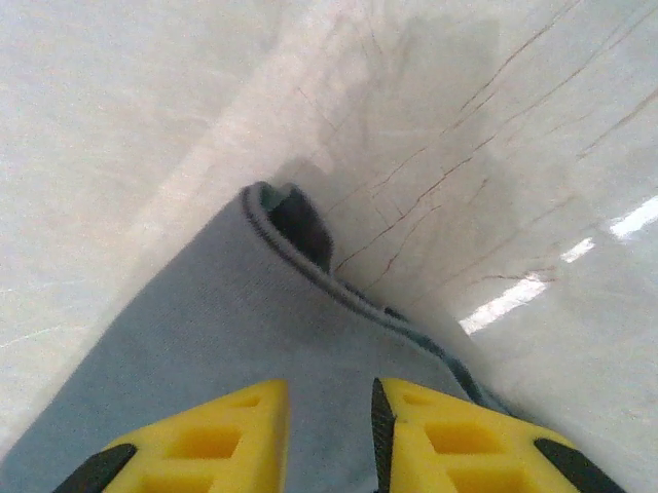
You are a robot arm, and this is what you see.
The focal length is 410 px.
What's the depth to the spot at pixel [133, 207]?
The camera is 12.1 centimetres from the spot at pixel [133, 207].

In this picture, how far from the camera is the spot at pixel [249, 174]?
The camera is 10.9 centimetres from the spot at pixel [249, 174].

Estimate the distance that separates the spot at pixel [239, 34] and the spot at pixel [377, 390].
Around 8.8 centimetres, point to point.

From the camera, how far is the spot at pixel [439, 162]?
It's roughly 9.7 centimetres from the lens.

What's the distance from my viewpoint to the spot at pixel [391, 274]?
I'd say 11.1 centimetres.

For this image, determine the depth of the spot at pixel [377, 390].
Roughly 8.5 centimetres from the viewpoint.

